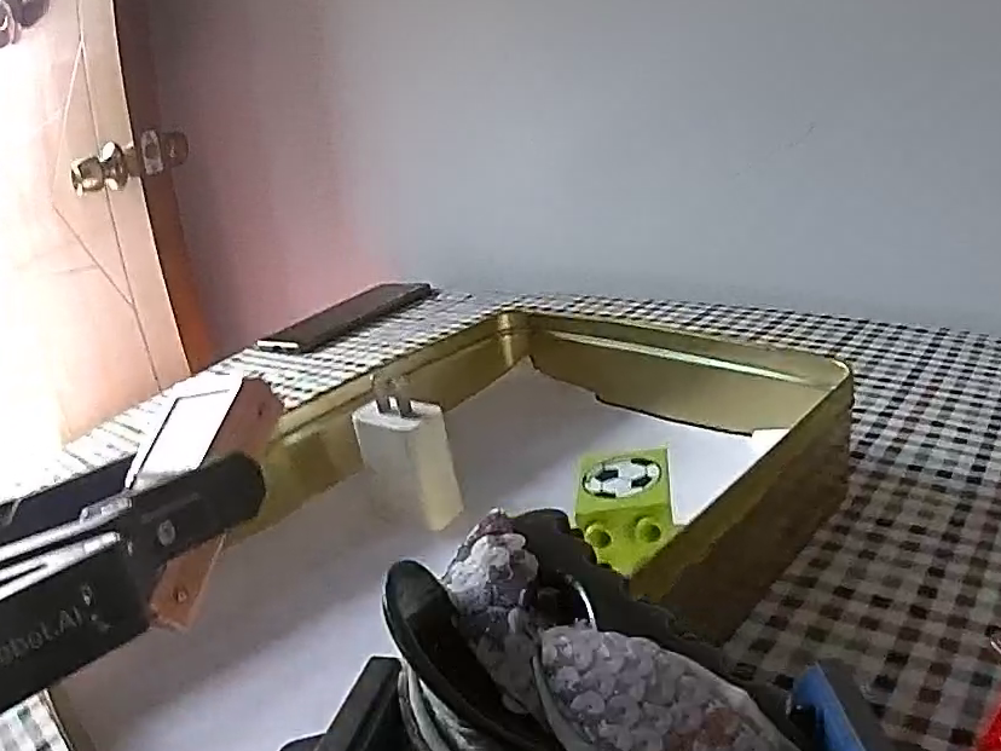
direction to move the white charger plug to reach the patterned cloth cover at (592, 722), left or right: right
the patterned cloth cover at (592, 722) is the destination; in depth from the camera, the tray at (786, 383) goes closer
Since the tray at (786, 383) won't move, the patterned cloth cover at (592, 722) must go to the right in the image to meet it.
